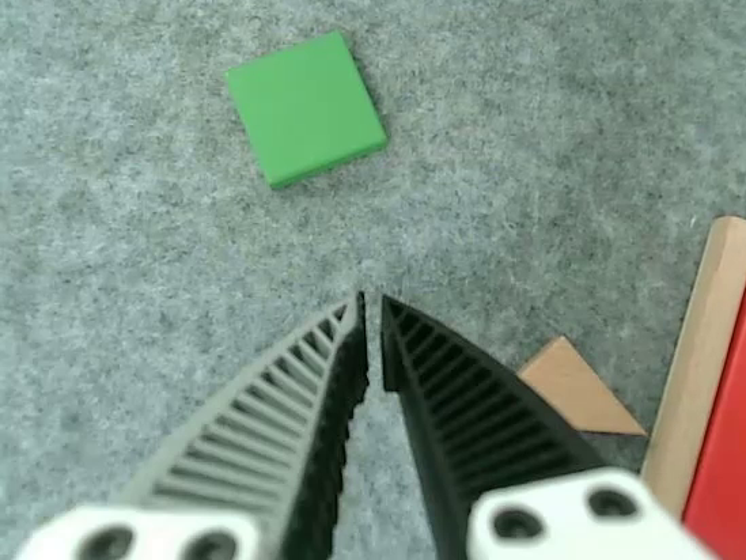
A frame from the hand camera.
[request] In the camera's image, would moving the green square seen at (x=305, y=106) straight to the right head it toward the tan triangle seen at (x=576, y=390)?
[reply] Yes
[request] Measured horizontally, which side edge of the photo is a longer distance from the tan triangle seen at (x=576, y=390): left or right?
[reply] Left
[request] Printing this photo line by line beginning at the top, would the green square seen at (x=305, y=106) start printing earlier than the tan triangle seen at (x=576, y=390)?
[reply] Yes
